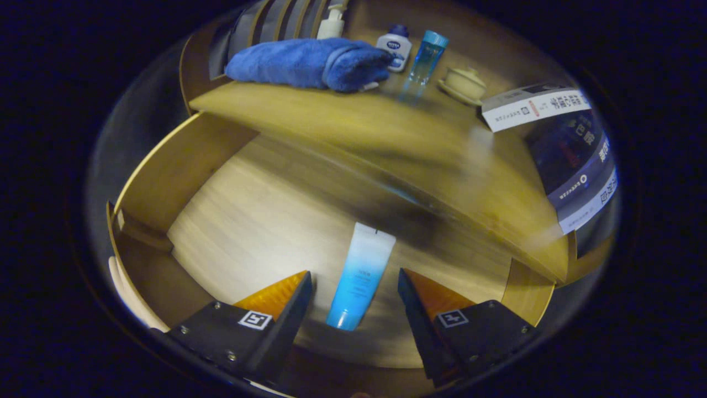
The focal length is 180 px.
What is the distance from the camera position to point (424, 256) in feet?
0.618

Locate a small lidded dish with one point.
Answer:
[464,83]

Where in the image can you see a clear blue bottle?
(426, 56)

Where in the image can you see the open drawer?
[165, 166]

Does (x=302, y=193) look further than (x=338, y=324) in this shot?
Yes

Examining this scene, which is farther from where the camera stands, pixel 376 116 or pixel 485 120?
pixel 485 120

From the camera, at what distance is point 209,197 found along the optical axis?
0.183 meters

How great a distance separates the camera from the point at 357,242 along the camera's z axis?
170 mm

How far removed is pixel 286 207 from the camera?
193mm

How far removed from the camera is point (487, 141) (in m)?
0.148

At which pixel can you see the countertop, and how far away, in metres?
(353,119), 0.110 metres

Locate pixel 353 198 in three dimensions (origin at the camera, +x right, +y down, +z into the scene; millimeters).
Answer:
(-5, -10, 206)

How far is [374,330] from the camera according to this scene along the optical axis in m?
0.152

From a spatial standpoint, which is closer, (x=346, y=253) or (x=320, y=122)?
(x=320, y=122)

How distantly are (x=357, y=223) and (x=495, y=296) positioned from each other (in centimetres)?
24.6

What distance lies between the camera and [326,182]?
21.1cm

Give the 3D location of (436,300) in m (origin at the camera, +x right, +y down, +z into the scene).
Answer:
(0.048, 0.067, 0.090)

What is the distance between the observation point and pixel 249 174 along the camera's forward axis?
0.202m

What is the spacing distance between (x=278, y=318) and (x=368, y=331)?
13.1cm

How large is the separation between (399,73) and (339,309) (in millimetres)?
382

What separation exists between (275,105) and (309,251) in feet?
0.524

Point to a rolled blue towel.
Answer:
(309,63)

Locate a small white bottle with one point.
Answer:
[395,48]
